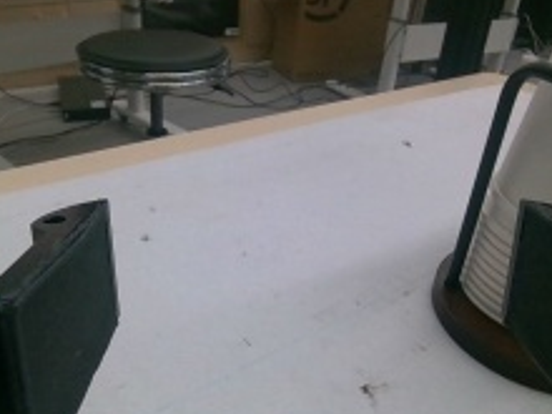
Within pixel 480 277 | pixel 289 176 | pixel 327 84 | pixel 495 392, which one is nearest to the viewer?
pixel 495 392

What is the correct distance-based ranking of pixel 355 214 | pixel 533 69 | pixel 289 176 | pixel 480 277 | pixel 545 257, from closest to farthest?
pixel 545 257 < pixel 533 69 < pixel 480 277 < pixel 355 214 < pixel 289 176

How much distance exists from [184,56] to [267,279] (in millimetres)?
897

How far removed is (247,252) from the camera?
1.028 ft

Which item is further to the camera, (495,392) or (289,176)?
(289,176)

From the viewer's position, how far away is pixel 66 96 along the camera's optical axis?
2.103 meters

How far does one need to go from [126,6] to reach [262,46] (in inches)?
45.83

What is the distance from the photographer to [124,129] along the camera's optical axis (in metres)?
2.028

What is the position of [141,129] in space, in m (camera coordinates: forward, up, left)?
(2.018, 0.287, 0.498)

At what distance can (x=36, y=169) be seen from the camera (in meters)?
0.379

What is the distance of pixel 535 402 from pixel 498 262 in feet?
0.204

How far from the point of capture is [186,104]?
2304 mm

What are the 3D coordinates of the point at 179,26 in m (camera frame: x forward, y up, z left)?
(2.740, 0.899, 0.484)

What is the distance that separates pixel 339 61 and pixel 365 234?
99.55 inches

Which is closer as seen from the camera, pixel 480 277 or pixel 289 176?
pixel 480 277

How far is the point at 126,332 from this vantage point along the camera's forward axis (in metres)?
0.249

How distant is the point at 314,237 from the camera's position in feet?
1.094

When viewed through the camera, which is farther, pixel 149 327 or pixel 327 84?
pixel 327 84

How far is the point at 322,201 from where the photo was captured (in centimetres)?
37.2

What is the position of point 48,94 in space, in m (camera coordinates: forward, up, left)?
(2.263, 0.470, 0.948)

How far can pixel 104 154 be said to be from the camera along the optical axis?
16.15 inches

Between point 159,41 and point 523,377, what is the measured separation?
110.2 cm

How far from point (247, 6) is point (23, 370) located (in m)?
2.930
